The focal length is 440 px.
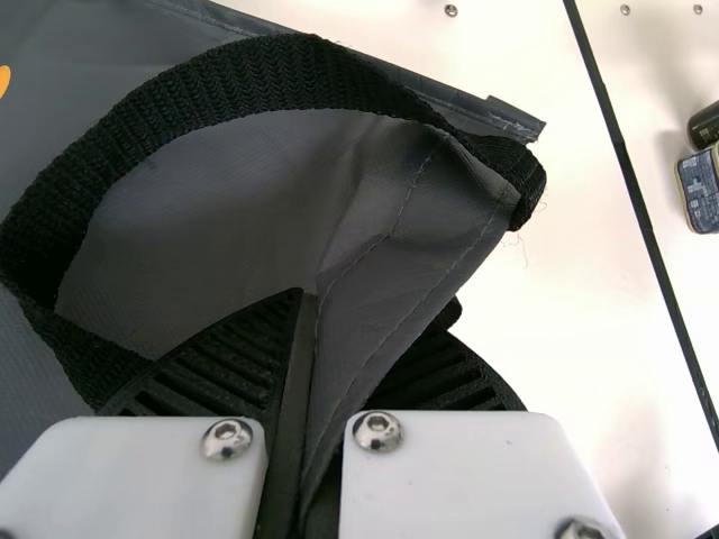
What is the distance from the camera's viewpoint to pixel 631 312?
1.474 feet

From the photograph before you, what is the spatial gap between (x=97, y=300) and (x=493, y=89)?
0.40m

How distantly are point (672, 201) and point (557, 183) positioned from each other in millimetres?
164

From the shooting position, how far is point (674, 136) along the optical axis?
52.2 centimetres

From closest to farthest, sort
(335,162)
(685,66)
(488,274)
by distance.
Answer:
(335,162) < (488,274) < (685,66)

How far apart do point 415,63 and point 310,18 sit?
0.347 ft

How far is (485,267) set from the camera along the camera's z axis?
0.41 meters

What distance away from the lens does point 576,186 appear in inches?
18.04

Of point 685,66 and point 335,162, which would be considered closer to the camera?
point 335,162

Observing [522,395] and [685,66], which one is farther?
[685,66]

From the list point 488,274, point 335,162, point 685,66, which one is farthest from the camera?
point 685,66

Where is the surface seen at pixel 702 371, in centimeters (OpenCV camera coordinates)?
(37.1, 11.7, 46.8)

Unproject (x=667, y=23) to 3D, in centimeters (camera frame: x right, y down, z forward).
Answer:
(39.5, -30.7, 55.7)

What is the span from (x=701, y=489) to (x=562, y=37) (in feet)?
1.63

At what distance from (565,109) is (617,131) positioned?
7.3cm

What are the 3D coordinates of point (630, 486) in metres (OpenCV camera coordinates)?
(0.255, 0.211, 0.408)

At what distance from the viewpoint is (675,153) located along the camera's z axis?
20.36 inches

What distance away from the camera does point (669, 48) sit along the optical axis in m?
0.55

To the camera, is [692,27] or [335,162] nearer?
[335,162]

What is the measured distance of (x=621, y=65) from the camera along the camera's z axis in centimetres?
51.5

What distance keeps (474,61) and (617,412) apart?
376 mm

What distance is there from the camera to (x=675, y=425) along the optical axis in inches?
17.23

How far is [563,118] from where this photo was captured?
0.47 meters
